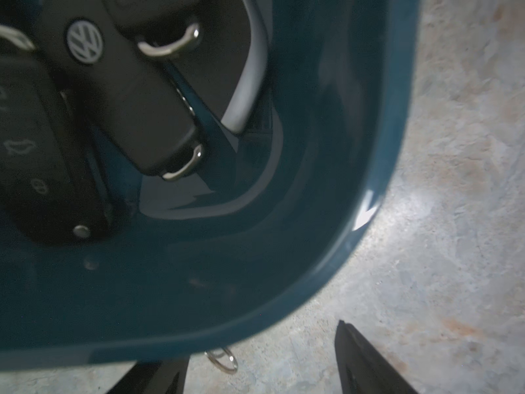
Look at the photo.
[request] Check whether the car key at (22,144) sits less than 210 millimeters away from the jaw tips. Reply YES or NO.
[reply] YES
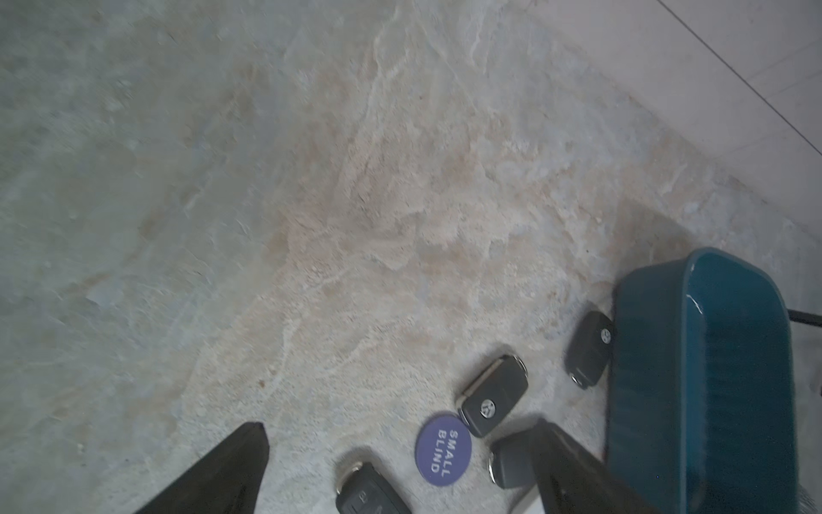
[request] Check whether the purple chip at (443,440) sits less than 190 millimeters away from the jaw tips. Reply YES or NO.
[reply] YES
